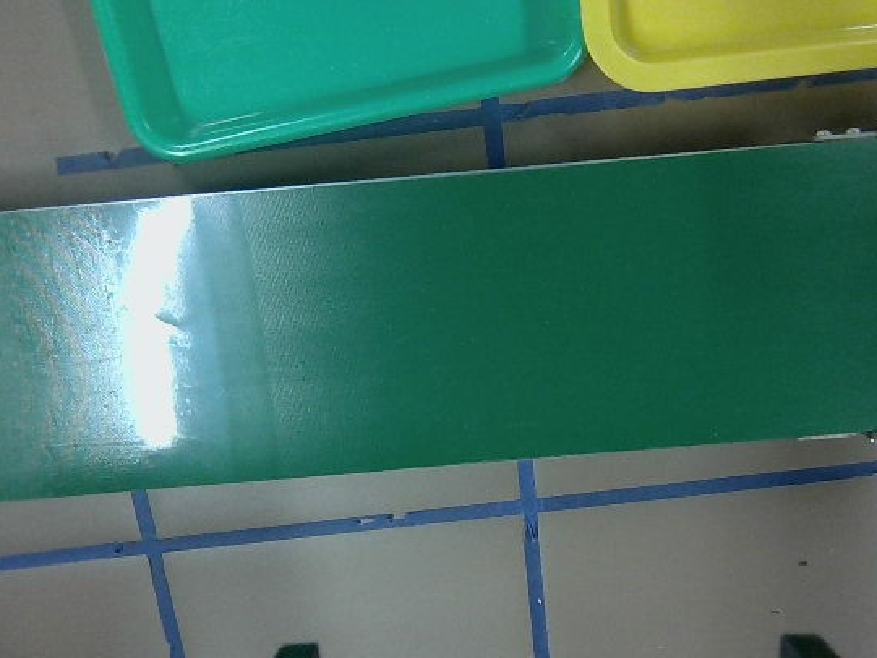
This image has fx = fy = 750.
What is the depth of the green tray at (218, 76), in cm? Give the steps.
Real span: about 23.4 cm
Edge pixels: (115, 79), (561, 79)
Apparent span = 561 - 115 = 446 px
Depth = focal length * real span / apparent span = 750 * 23.4 / 446 = 39.3 cm
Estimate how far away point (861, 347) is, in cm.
38.7
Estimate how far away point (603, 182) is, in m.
0.367
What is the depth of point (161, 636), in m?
0.504
